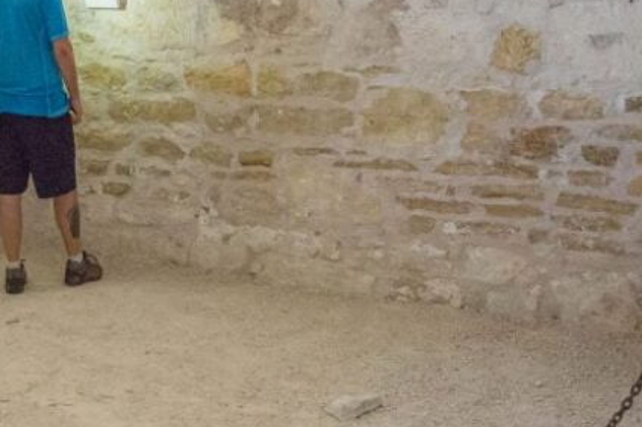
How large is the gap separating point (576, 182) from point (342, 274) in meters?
1.07

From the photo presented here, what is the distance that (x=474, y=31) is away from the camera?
170 inches

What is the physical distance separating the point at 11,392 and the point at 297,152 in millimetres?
1792

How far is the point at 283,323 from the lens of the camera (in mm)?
4242

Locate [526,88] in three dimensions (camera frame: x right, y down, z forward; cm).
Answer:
(82, -51, 430)

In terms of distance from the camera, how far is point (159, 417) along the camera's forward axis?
3.25m

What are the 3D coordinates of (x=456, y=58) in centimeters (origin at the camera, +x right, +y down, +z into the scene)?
(55, -65, 434)

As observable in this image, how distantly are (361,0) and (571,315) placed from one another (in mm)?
1592

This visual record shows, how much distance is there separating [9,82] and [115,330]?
1162mm

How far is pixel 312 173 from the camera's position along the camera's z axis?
4.59 meters

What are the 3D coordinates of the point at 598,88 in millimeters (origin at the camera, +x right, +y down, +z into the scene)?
(1094, -498, 4239)

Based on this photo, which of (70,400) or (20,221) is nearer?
(70,400)

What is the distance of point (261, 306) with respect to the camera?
4430mm

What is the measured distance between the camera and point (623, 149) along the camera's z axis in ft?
14.0

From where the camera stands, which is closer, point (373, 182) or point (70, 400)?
point (70, 400)

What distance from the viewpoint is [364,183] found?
4536mm

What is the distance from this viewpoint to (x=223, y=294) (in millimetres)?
4549

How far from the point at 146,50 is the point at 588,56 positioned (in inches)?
75.9

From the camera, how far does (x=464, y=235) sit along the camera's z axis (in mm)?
4461

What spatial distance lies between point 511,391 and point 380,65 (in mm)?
1507

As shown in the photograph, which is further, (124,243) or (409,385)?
(124,243)
